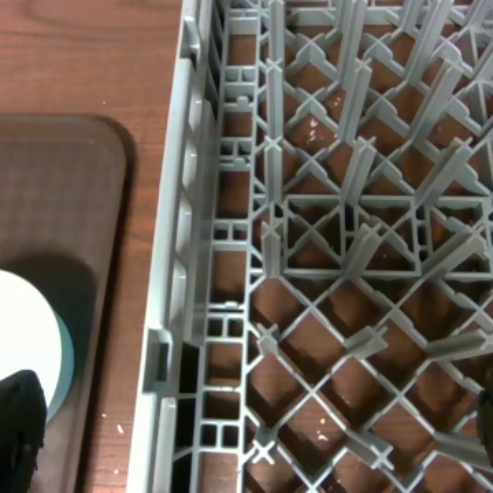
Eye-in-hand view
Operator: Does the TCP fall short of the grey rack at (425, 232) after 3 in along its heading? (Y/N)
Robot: Y
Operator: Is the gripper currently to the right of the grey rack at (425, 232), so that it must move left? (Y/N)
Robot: N
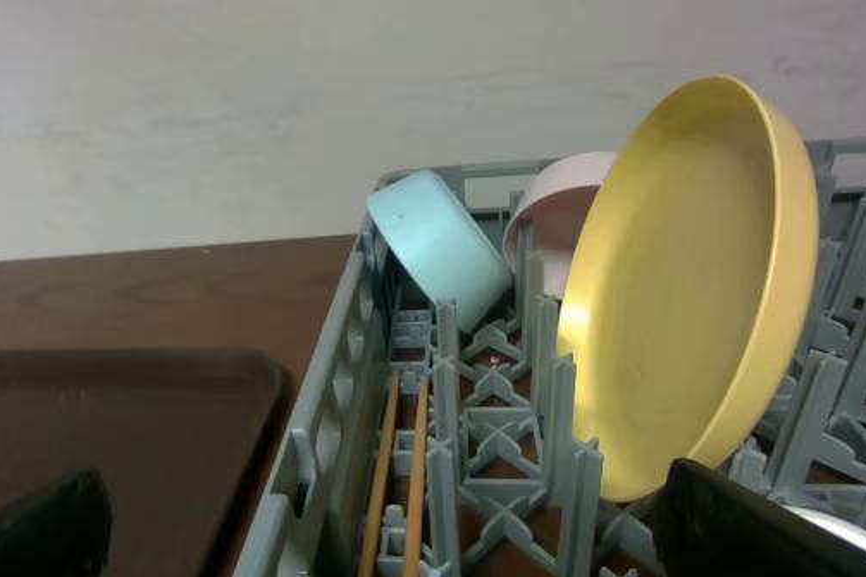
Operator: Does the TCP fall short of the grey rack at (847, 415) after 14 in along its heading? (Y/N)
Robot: N
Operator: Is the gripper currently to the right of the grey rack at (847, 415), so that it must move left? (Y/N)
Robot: N
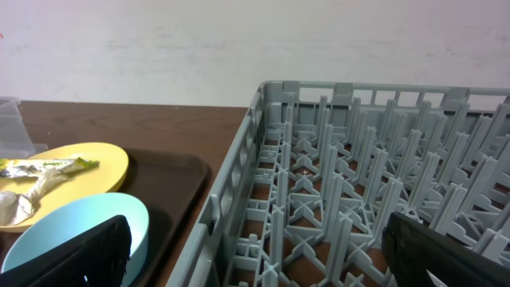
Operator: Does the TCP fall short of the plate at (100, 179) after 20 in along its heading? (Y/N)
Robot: N
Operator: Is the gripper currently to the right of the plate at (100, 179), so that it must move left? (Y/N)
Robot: Y
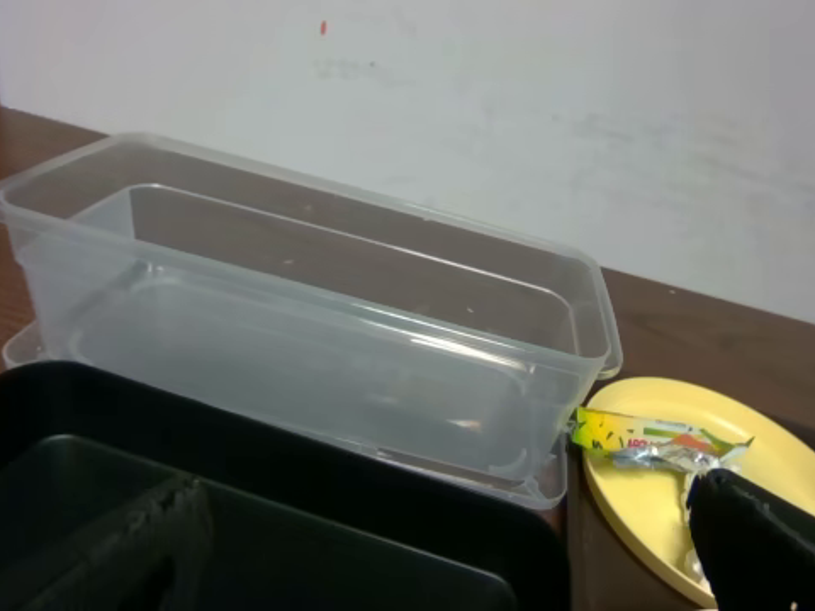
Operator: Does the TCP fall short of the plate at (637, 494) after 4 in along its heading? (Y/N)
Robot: Y
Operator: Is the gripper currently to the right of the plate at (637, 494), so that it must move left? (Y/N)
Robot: N
